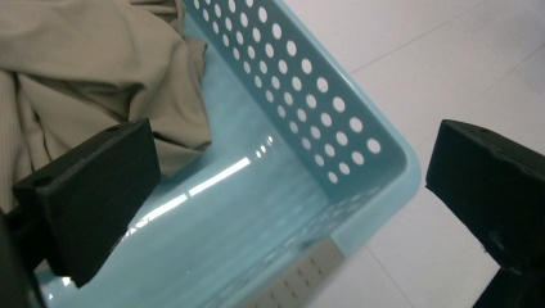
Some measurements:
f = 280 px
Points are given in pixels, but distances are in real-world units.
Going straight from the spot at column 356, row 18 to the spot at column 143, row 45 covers 233 millimetres.
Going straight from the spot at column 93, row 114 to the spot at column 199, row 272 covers 105 millimetres.
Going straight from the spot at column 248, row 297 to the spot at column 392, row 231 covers 149 millimetres.
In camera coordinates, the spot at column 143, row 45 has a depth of 163 millimetres.
